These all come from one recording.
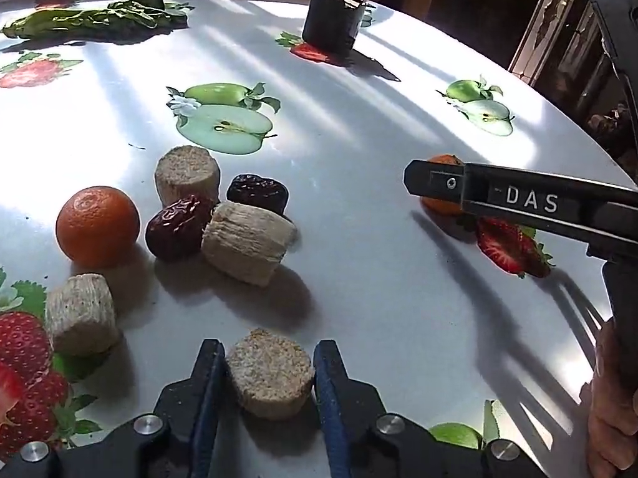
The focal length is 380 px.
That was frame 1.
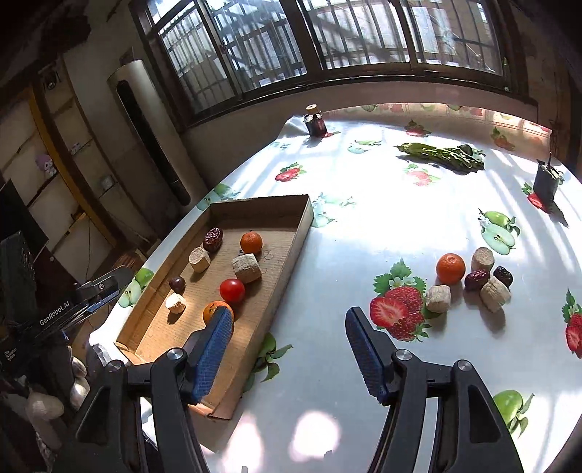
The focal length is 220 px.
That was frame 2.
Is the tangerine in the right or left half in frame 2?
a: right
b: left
a
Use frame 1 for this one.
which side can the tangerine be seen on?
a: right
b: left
b
